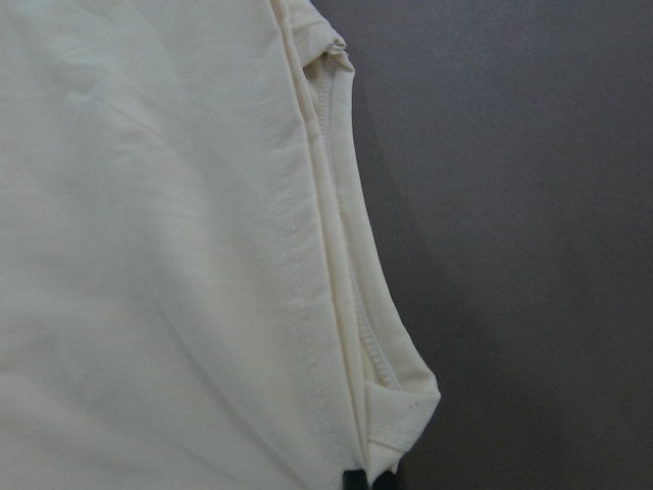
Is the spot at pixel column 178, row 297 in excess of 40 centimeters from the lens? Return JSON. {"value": false}
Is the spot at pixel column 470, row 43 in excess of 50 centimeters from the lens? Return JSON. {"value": false}
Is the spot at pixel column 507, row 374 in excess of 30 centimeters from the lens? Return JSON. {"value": false}
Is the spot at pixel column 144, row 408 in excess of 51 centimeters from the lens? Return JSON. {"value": false}
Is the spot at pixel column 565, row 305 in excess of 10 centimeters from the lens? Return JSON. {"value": true}
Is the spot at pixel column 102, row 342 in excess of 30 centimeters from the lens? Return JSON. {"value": false}
